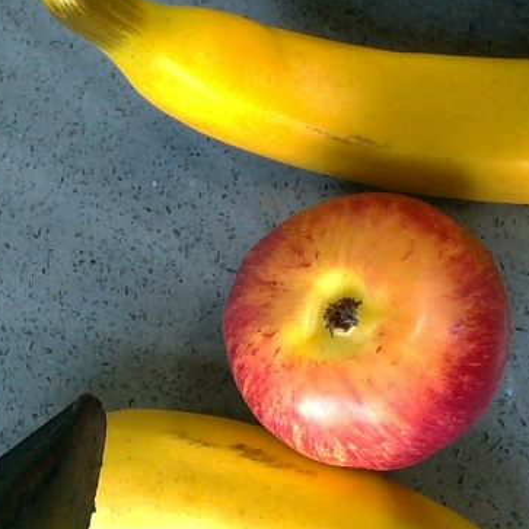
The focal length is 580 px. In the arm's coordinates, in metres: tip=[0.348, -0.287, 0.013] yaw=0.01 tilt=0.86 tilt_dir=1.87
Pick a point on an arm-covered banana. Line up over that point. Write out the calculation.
Arm-covered banana: at (298, 512)
Spot straight below the gripper: (354, 426)
Gap right in the image ≈ -0.019 m
Gap up in the image ≈ -0.019 m
Image right, in the arm's axes = (cos(yaw), sin(yaw)) = (cos(0.01), sin(0.01)) = (1.000, 0.010)
Image up, in the arm's axes = (-sin(yaw), cos(yaw)) = (-0.010, 1.000)
Move = gap right × image right + gap up × image up = -0.019 × (1.000, 0.010) + (-0.019) × (-0.010, 1.000) = (-0.019, -0.019) m
New position = tip + move = (0.348, -0.287) + (-0.019, -0.019) = (0.329, -0.306) m
Length of the move = √((-0.019)² + (-0.019)²) = 0.027 m
Lined up before the move (within 0.02 m)? 0.027 ≥ 0.02, so no
